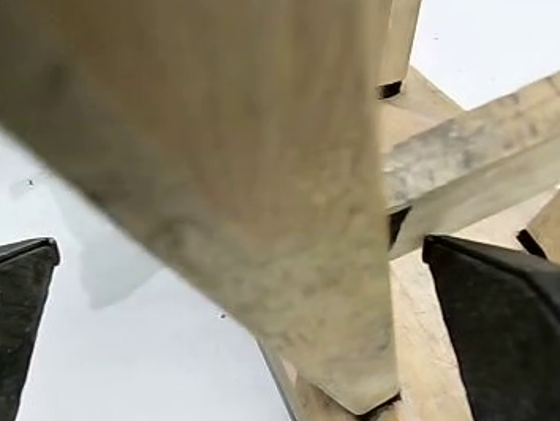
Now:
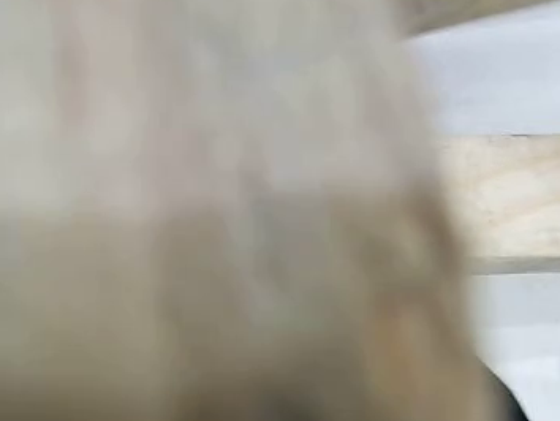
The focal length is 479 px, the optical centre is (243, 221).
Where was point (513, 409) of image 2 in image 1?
on the gripper
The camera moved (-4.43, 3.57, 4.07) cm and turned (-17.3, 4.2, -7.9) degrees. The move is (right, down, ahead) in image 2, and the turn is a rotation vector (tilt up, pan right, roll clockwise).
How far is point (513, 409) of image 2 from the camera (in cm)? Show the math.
In image 1: it moves with the camera, so can't triangulate
Depth by eye ≈ 6.0 cm
